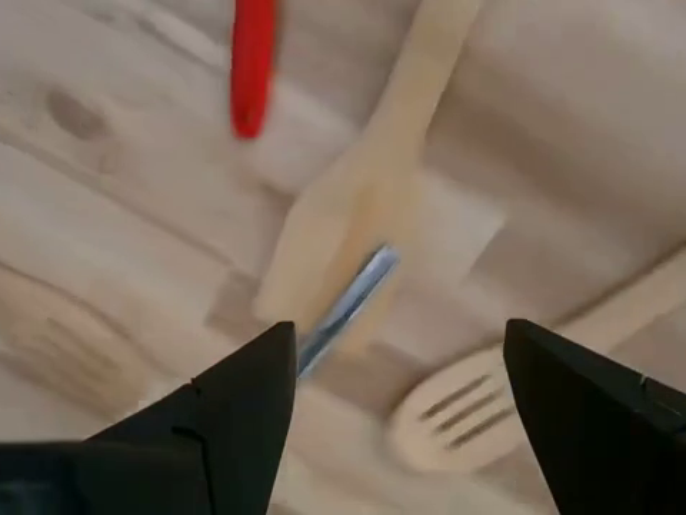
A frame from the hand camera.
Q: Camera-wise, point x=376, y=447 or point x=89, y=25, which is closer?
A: Point x=89, y=25
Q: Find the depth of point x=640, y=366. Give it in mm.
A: 210 mm
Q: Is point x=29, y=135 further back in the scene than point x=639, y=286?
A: Yes
